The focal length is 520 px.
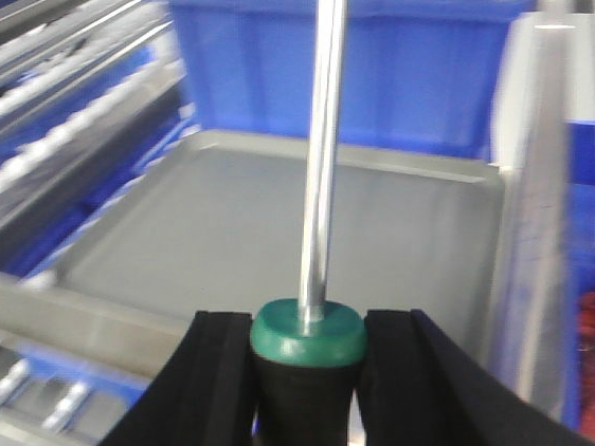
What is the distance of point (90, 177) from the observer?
0.596 meters

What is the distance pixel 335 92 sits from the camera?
0.358 feet

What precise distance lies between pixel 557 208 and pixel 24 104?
0.723 meters

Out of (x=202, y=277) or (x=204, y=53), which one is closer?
(x=202, y=277)

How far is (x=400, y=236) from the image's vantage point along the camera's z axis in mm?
451

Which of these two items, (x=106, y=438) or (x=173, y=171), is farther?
(x=173, y=171)

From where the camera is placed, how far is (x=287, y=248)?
458 millimetres

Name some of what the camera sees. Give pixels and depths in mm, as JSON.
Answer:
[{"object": "handle", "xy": [307, 338], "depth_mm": 106}, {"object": "tray", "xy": [247, 227], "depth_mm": 481}]

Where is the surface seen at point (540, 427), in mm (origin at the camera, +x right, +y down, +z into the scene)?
(34, 29, 74)

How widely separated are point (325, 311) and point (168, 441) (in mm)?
46

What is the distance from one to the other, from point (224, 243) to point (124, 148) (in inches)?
10.04

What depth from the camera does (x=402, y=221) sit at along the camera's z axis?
1.526 feet

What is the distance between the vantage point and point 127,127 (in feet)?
2.152

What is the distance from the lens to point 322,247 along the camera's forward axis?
111 millimetres

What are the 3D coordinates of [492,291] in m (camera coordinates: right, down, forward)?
(0.144, 0.050, 0.386)

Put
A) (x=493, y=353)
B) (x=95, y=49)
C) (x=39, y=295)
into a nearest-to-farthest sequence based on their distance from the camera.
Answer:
(x=493, y=353) → (x=39, y=295) → (x=95, y=49)

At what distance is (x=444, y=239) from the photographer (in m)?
0.443

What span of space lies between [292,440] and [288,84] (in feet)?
1.453
